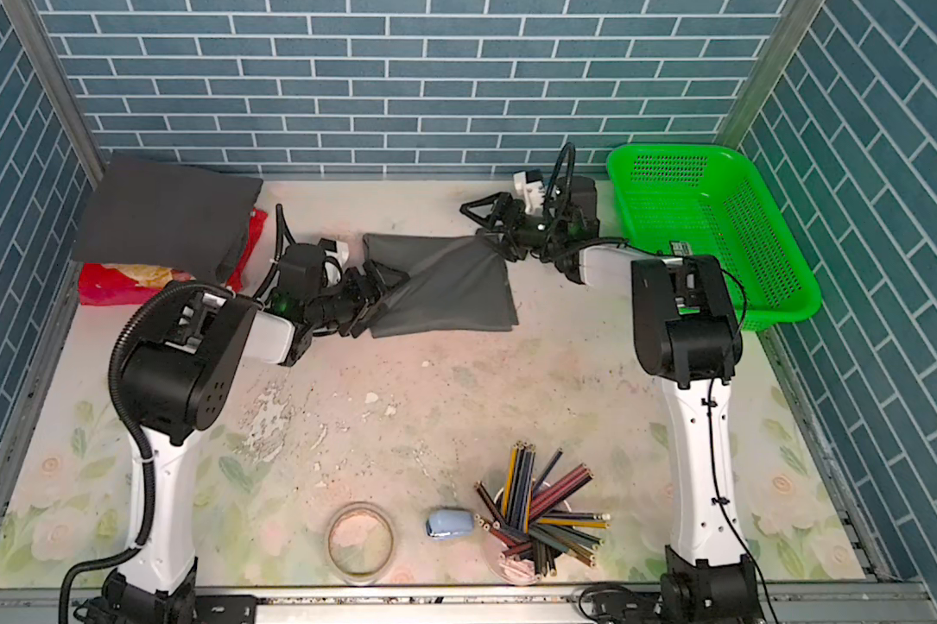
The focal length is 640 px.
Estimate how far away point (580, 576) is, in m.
0.797
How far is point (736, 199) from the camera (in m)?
1.147
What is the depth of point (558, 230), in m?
0.954
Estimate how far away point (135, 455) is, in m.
0.592
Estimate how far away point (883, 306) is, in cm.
84.3
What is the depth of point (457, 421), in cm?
92.9
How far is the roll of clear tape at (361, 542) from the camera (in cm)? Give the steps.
Endpoints: (326, 542), (396, 542)
Real span ≈ 9.1 cm
Apparent span = 396 - 326 = 70 px
Distance = focal length × real span / apparent span = 640 × 9.1 / 70 = 83.2 cm
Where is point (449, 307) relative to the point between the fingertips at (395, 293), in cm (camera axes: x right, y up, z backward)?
8.7, -2.5, -1.5
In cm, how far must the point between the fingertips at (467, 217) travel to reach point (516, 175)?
11.1
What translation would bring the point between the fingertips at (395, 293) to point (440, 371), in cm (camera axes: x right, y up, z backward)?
6.8, -11.8, 3.4
